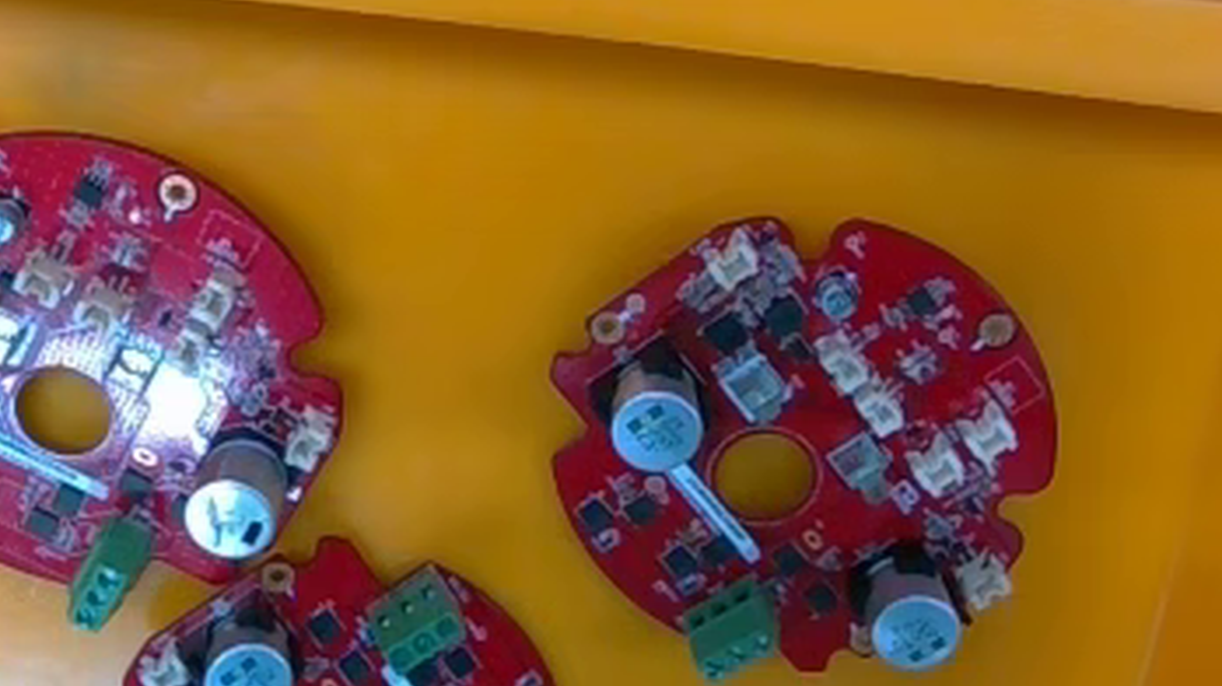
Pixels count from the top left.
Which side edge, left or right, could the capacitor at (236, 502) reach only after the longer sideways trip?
right

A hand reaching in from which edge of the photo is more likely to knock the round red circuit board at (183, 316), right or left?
left

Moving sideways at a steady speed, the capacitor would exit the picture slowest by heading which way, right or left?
right

